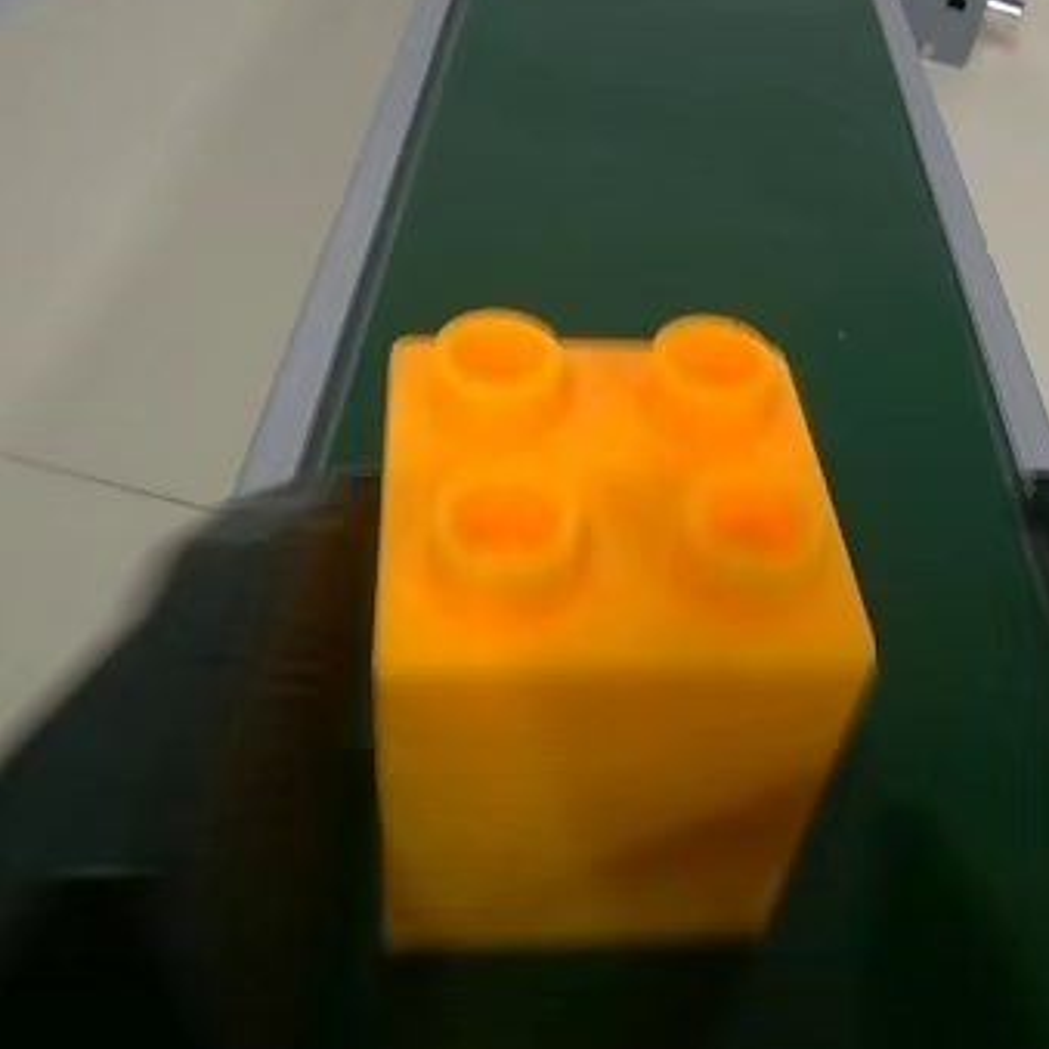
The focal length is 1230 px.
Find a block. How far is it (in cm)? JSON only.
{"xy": [617, 623], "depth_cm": 7.8}
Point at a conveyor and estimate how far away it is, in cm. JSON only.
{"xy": [669, 97], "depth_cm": 19.0}
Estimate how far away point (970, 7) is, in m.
0.406
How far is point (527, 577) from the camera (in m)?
0.078
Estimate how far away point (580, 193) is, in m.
0.165
